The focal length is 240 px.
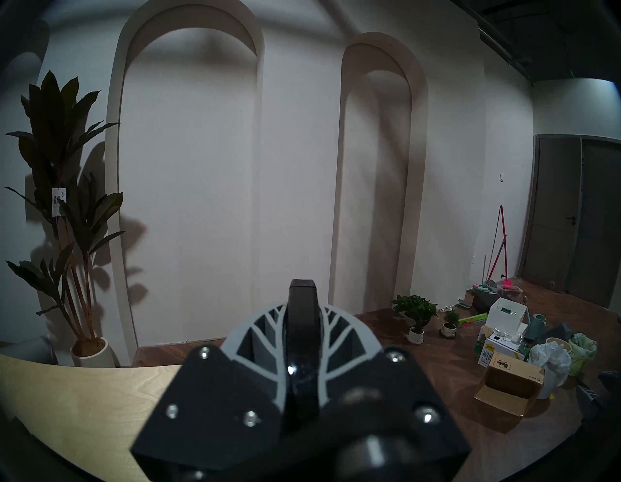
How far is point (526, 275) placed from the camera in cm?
306.9

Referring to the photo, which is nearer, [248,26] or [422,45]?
[248,26]

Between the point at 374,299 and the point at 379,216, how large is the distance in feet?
2.434

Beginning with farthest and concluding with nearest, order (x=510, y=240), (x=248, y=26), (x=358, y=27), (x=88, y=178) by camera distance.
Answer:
(x=510, y=240) > (x=358, y=27) > (x=248, y=26) > (x=88, y=178)

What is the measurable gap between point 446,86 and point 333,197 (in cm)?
143.0

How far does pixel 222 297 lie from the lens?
1575mm

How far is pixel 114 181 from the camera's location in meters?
1.159

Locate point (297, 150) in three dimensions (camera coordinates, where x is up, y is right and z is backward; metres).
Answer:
(0.527, -0.047, -1.377)

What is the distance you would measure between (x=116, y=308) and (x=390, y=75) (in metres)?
2.498

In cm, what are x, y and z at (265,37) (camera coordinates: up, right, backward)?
(114.1, -22.2, -118.1)

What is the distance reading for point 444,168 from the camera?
186.9 centimetres

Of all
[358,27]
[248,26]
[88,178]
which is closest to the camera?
[88,178]

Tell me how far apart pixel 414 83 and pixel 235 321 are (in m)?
2.328

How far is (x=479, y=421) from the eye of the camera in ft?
3.053

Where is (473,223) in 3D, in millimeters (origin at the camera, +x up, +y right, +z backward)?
(153, 1652, -2162)

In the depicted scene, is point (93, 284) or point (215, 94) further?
point (215, 94)

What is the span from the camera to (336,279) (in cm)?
189.0

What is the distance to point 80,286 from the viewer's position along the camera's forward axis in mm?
983

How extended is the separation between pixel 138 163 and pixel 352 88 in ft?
4.988

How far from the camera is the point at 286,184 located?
139.2 centimetres

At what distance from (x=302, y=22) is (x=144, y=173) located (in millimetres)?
1299

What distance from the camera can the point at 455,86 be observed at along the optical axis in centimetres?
178.0

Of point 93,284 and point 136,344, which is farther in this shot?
point 136,344
